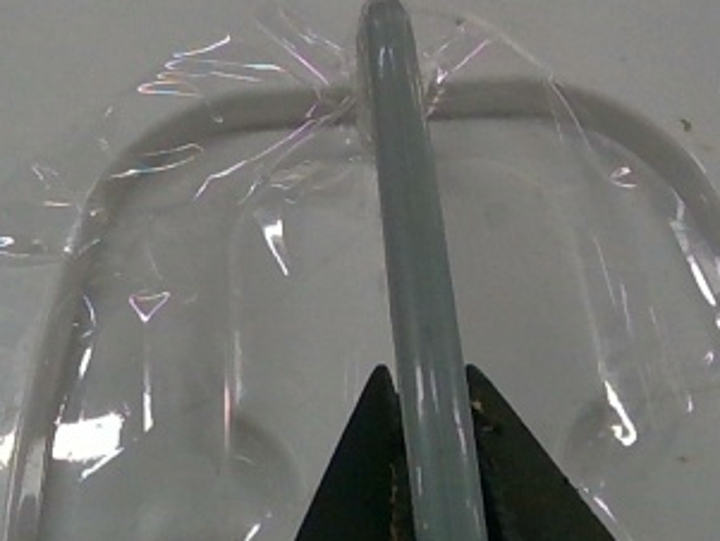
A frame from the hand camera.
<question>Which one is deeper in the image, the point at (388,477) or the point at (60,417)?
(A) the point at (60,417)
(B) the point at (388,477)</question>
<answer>A</answer>
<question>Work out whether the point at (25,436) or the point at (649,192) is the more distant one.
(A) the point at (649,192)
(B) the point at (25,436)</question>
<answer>A</answer>
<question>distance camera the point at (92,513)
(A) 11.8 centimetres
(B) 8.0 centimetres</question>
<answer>A</answer>
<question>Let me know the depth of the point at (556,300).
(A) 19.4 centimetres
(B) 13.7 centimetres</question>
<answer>B</answer>
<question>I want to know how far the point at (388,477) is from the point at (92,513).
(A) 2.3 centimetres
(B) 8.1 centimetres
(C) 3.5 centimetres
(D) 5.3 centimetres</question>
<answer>D</answer>
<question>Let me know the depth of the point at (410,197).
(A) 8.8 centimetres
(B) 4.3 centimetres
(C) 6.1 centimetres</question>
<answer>A</answer>
